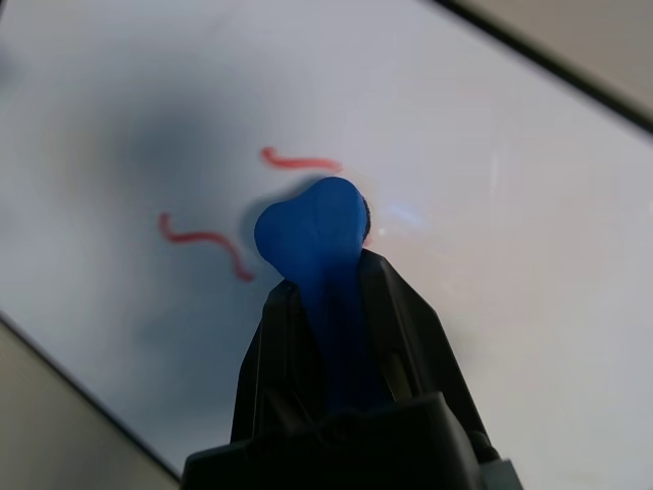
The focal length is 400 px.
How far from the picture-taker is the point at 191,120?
15.2cm

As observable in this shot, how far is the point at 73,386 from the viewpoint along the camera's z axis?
194mm

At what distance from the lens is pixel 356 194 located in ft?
0.403

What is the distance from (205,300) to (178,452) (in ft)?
0.273

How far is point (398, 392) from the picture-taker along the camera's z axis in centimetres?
8.3

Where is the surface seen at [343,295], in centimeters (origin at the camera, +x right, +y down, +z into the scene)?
(0.7, 1.5, 11.9)

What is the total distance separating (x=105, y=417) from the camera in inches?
7.68

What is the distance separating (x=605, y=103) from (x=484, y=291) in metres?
0.073

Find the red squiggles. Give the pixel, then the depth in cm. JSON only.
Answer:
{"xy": [203, 236], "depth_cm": 16.4}

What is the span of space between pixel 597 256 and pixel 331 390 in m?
0.105

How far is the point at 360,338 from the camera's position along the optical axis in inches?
4.50

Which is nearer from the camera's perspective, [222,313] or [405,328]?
[405,328]

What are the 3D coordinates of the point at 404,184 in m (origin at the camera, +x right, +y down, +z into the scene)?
(0.030, -0.022, 0.144)

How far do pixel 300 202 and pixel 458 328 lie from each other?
0.079 m

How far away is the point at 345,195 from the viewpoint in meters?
0.123

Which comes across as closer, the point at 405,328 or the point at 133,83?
the point at 405,328

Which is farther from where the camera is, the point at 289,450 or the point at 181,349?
the point at 181,349

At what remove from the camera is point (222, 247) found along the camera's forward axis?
0.163 metres
